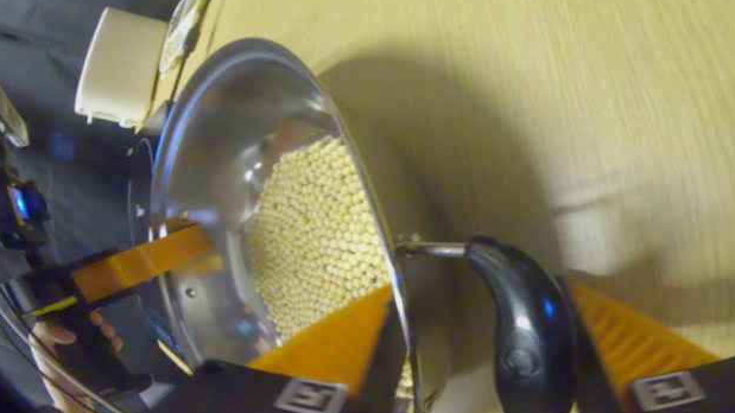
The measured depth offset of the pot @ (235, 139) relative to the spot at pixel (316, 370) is 19.0 centimetres.
